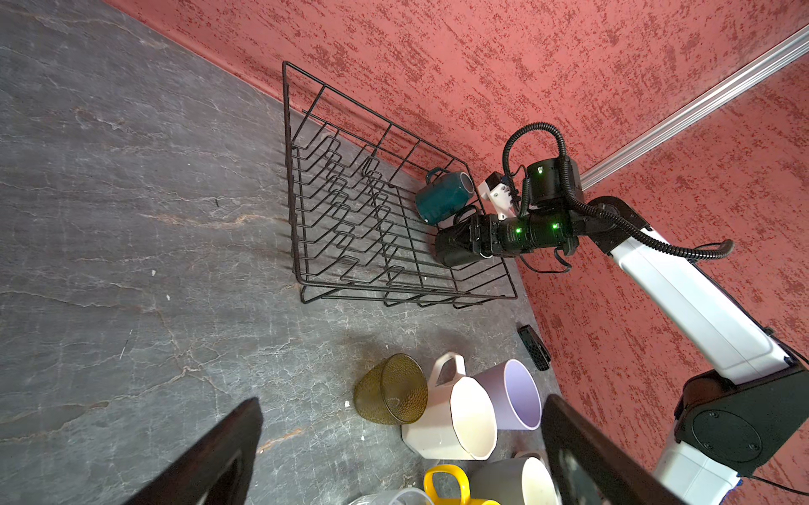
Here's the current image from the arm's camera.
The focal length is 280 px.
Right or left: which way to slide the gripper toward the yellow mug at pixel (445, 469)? right
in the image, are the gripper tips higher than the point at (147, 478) yes
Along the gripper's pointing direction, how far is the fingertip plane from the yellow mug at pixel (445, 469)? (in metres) 0.136
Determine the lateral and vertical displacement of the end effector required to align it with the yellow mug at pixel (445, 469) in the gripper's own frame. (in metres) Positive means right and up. (0.056, -0.289)
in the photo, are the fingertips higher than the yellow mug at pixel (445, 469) yes
